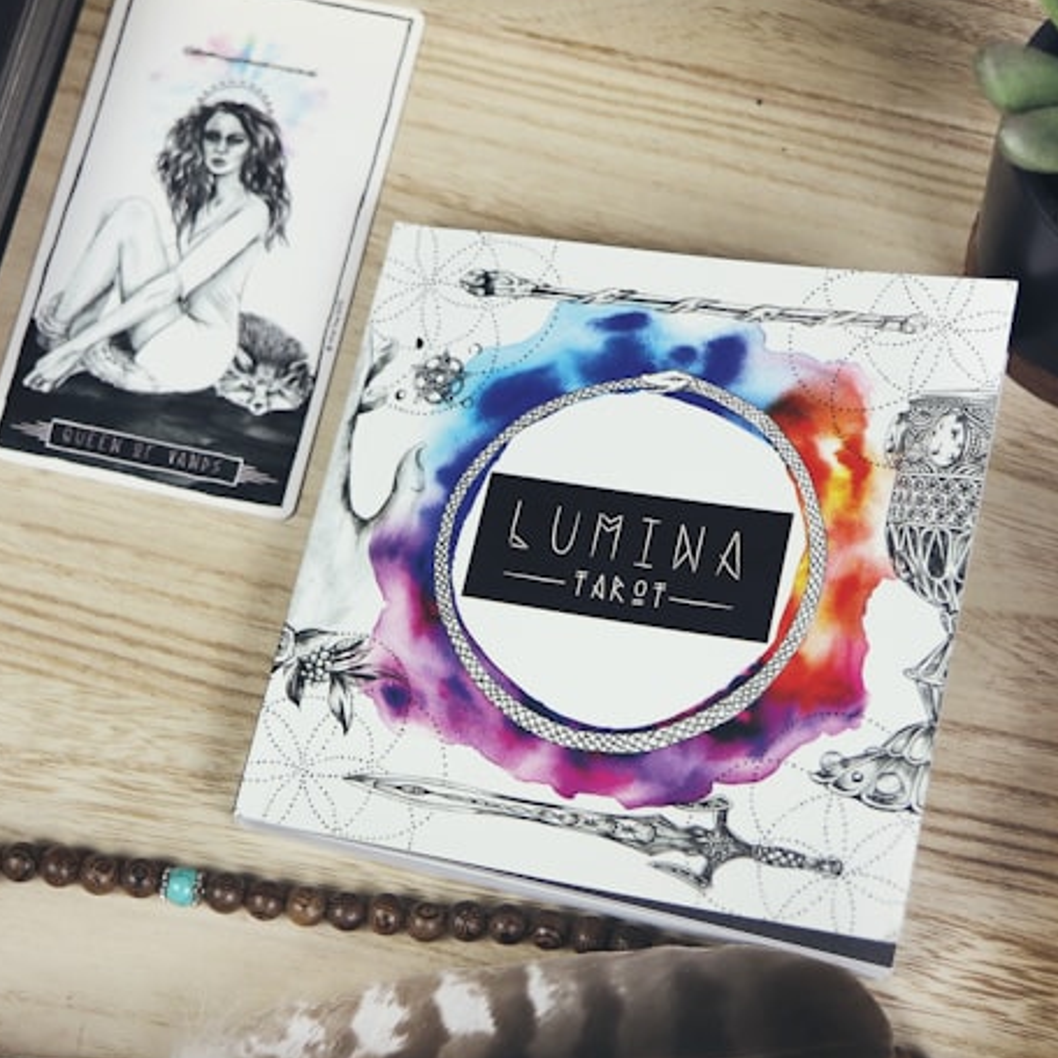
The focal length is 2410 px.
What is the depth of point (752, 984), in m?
0.48
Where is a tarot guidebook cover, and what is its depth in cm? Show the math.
Pixel: (641, 581)
Edges: (321, 838), (1003, 281)
Apparent span = sqrt((1003 - 321)^2 + (838 - 281)^2) = 881 px
Real span ≈ 18.4 cm
Distance from the camera = focal length * real span / apparent span = 2410 * 18.4 / 881 = 50.3 cm
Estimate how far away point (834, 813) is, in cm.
48.6
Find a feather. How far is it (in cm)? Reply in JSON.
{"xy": [537, 1049], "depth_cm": 48.2}
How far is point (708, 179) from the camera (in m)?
0.56
